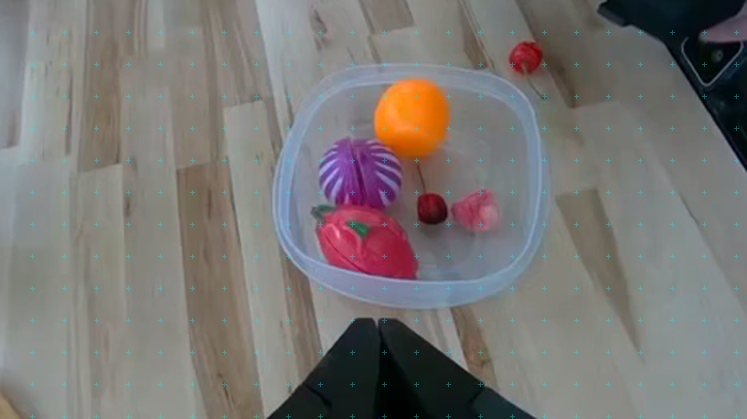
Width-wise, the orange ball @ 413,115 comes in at 52 mm.
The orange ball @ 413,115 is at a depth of 361 mm.
